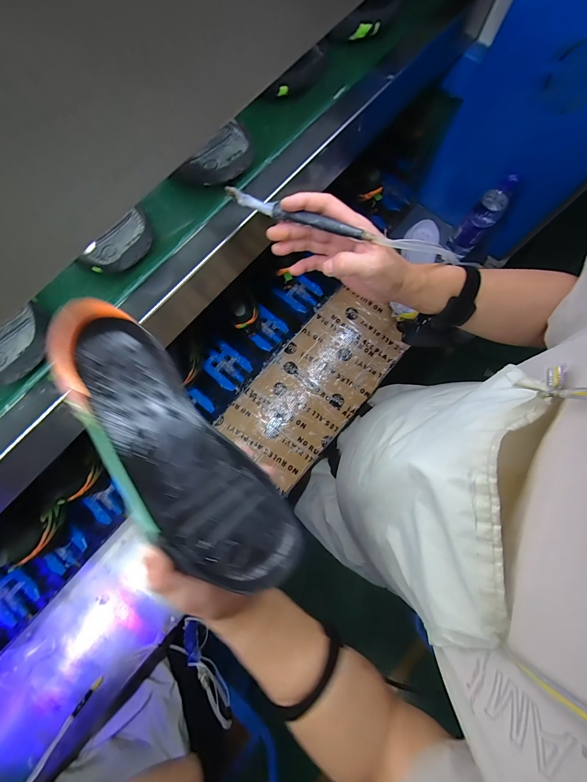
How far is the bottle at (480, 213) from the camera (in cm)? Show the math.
Edge pixels: (516, 175), (456, 254)
Physical span ≈ 23.8 cm
Apparent span = sqrt((516 - 456)^2 + (254 - 175)^2) = 99 px
Focal length ≈ 300 px
Distance = focal length * physical span / apparent span = 300 * 23.8 / 99 = 72.1 cm
